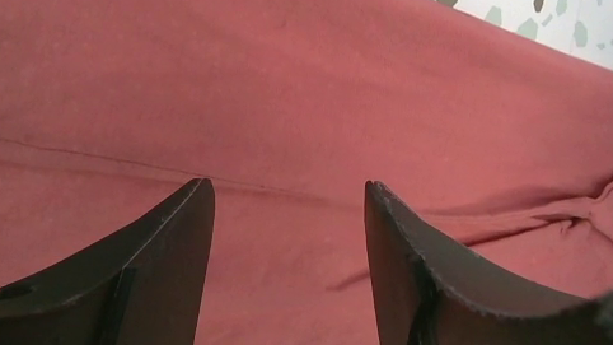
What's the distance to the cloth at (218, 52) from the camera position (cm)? 23 centimeters
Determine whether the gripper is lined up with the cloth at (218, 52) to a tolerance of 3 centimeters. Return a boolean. false
